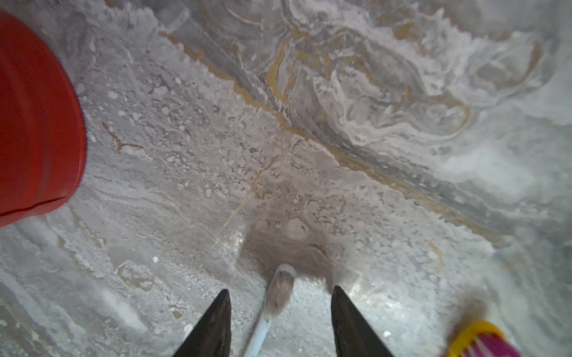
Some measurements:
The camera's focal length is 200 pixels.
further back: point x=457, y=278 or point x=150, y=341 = Point x=150, y=341.
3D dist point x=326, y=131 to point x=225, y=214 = 5.8cm.
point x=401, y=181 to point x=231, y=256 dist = 8.5cm.
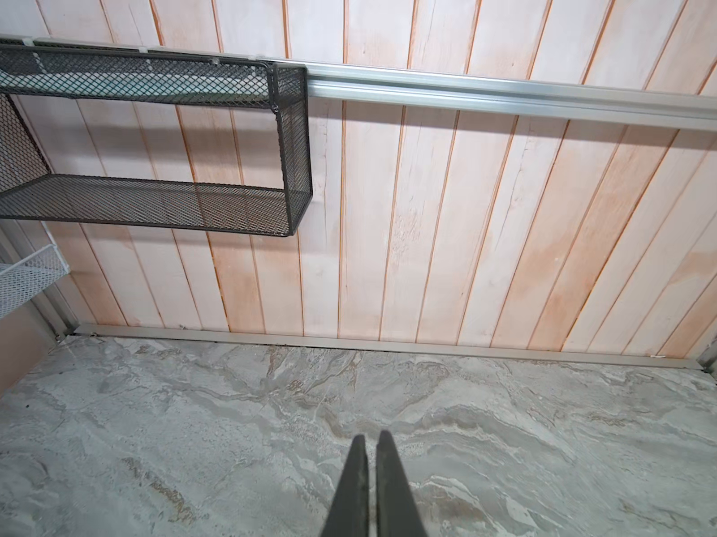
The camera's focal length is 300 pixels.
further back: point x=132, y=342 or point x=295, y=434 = Point x=132, y=342.
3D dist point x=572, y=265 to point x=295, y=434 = 46.1cm.
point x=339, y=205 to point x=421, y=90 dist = 16.5cm.
